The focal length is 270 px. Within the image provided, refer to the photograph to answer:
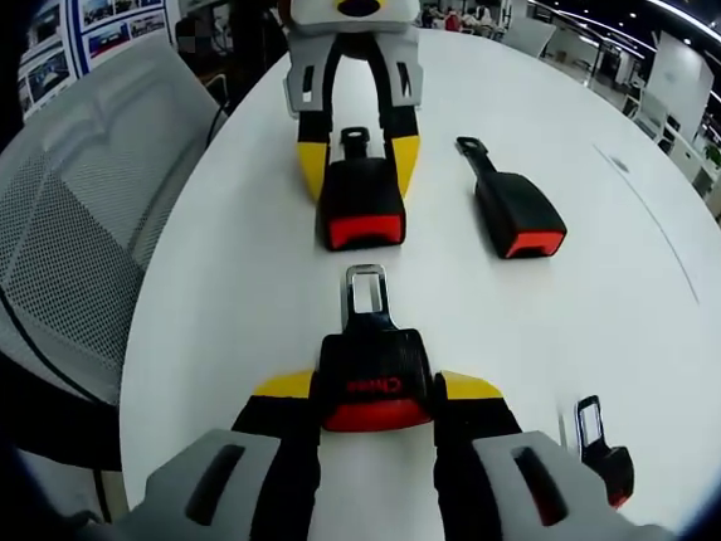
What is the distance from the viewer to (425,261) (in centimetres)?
17.0

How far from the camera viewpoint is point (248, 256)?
0.580ft

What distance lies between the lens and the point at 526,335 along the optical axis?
13.7cm

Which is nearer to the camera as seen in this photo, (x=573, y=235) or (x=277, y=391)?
(x=277, y=391)

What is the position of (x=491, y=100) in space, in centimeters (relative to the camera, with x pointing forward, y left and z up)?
(34.7, -22.4, 29.0)

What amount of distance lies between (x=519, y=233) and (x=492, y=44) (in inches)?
53.25

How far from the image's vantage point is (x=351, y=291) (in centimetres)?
15.0

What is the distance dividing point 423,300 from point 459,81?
0.486 metres

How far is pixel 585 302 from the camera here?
0.144m

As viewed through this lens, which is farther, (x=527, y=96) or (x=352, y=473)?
(x=527, y=96)

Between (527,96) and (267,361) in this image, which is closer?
(267,361)

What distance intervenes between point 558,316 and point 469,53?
927 millimetres

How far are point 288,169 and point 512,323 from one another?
8.84 inches

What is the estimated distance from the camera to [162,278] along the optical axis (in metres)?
0.168

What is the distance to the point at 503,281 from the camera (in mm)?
159

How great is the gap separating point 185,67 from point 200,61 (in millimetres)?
1647

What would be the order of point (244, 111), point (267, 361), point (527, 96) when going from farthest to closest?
point (527, 96), point (244, 111), point (267, 361)

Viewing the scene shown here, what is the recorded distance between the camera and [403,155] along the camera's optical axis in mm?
178

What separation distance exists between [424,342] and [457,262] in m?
0.061

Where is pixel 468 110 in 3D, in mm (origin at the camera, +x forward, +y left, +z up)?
(311, -156, 230)

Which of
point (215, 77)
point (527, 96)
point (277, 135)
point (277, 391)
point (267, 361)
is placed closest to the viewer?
point (277, 391)

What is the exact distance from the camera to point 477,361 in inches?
5.20

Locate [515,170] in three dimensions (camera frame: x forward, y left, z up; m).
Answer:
(0.228, -0.160, 0.102)
